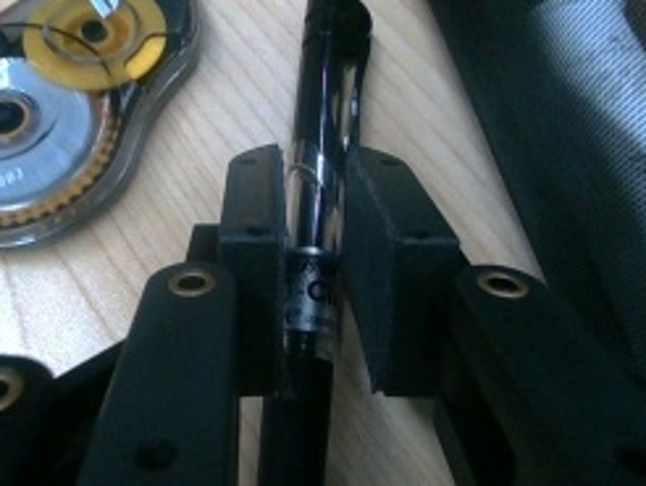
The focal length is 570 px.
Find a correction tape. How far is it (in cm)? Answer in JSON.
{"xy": [19, 111], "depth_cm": 11.5}
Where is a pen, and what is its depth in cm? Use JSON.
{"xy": [337, 22], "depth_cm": 11.6}
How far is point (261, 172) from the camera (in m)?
0.092
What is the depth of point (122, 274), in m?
0.114
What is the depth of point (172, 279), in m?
0.073
